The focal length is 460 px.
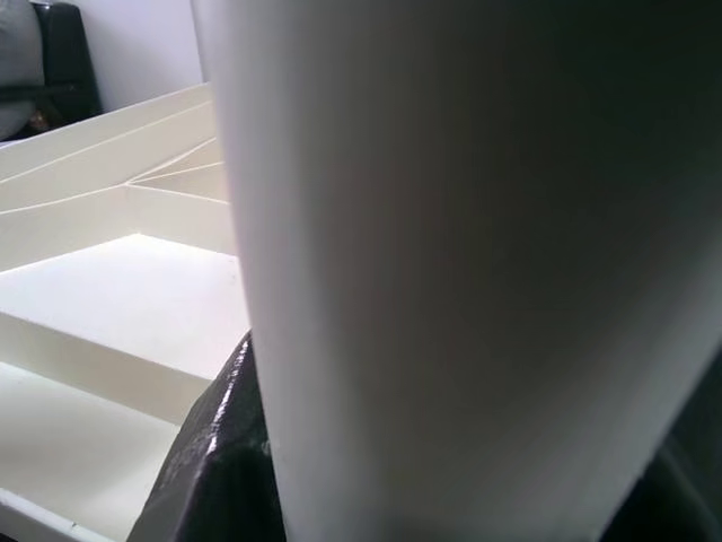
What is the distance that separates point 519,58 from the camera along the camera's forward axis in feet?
0.129

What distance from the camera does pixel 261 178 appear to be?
0.174 feet

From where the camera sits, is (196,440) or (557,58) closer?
(557,58)

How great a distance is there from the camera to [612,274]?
0.048 m

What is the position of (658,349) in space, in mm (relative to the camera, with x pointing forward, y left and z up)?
(57, -37, -11)

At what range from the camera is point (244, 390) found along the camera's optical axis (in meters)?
0.065

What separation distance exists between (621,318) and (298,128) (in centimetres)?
4.2

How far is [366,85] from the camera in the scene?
42mm

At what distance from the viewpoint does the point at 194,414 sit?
6.6 cm

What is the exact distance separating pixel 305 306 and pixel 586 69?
0.037m

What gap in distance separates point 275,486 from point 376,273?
36 mm

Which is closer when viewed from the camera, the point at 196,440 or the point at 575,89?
the point at 575,89

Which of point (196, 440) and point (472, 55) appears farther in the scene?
point (196, 440)

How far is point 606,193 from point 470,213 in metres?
0.013

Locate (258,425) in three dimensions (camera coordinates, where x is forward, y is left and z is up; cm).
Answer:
(6.2, 1.4, -2.2)

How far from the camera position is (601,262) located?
0.047m

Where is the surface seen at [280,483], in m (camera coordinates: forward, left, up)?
(0.063, 0.011, -0.030)

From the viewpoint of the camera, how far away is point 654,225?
0.152 ft

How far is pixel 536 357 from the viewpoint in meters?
0.051

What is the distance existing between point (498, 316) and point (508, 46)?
2.6 centimetres
